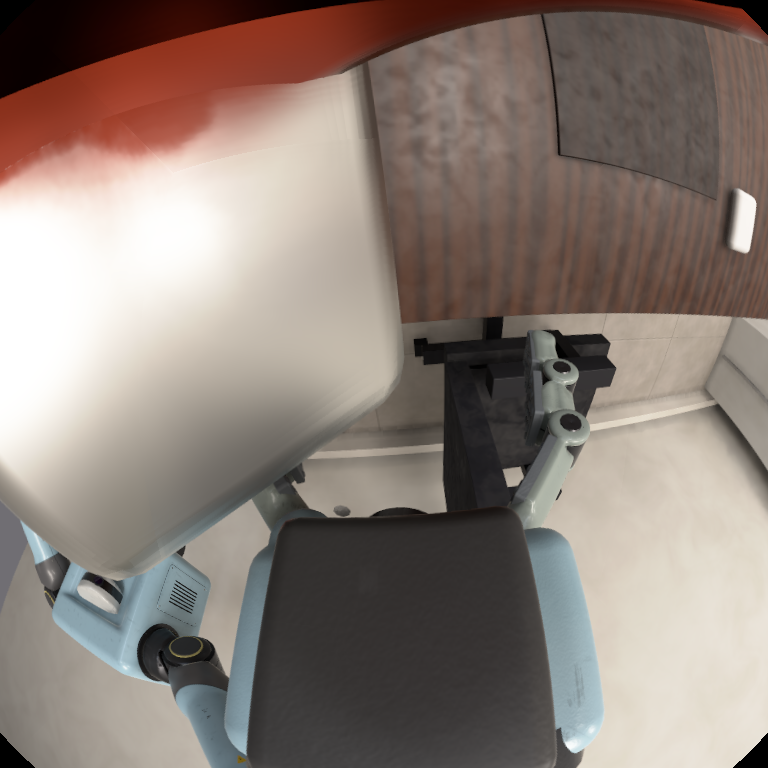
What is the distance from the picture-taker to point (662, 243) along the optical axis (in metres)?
0.344

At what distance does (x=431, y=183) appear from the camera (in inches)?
13.34

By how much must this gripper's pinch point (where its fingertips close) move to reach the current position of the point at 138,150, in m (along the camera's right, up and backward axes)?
(-0.026, 0.003, 0.133)

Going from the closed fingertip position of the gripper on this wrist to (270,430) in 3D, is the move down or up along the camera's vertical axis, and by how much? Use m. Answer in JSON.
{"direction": "down", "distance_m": 0.018}

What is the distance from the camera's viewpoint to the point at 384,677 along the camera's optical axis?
2.1 cm

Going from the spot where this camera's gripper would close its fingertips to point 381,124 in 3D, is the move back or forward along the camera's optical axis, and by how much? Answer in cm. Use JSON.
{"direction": "forward", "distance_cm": 14.6}

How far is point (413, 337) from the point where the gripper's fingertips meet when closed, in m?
1.238

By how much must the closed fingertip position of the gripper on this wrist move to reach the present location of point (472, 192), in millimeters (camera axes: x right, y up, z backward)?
(106, 236, -198)

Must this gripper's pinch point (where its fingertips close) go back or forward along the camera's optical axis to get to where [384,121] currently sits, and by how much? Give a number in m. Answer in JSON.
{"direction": "forward", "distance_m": 0.144}

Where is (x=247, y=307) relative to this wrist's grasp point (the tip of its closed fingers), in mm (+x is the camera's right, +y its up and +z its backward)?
(-20, -7, 121)

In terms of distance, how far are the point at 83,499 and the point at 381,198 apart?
42 millimetres

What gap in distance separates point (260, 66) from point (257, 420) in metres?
0.031

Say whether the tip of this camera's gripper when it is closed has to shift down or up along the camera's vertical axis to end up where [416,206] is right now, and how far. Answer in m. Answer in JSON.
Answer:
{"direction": "up", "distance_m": 0.217}

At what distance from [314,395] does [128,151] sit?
0.096 feet

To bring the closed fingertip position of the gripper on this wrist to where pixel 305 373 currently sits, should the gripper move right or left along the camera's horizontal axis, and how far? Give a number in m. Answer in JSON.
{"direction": "left", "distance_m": 0.017}

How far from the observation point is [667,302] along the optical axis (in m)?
0.408

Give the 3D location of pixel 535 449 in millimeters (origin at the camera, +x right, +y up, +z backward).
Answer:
(541, -234, -1012)

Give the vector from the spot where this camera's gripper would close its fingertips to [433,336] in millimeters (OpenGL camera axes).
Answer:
(210, 196, -1212)

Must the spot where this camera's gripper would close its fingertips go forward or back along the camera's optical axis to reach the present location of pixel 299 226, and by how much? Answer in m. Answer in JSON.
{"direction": "back", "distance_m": 0.121}

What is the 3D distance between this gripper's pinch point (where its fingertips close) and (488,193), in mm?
334
